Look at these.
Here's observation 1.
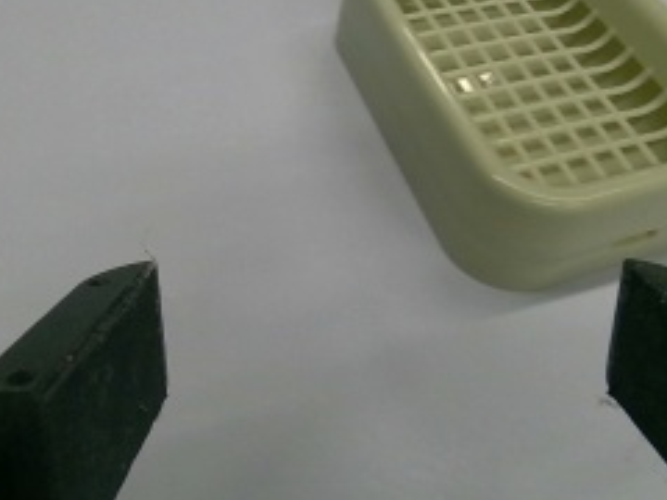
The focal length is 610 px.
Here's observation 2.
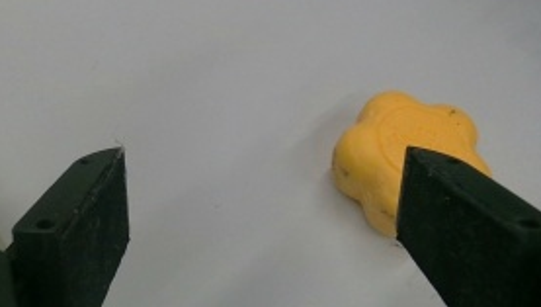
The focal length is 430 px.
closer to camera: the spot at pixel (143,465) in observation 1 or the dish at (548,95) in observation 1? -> The spot at pixel (143,465) in observation 1.
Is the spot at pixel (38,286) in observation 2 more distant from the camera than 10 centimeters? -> Nope.
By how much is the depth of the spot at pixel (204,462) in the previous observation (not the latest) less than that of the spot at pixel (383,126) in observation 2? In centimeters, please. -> 5.7 centimeters.
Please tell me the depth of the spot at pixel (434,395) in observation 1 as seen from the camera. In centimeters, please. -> 14.2 centimeters.
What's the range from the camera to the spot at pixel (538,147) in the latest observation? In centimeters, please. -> 23.2 centimeters.
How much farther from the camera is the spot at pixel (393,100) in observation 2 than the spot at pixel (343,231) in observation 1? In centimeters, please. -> 3.0 centimeters.
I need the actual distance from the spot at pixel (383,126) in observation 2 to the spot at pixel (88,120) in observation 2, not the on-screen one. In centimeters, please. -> 14.7 centimeters.
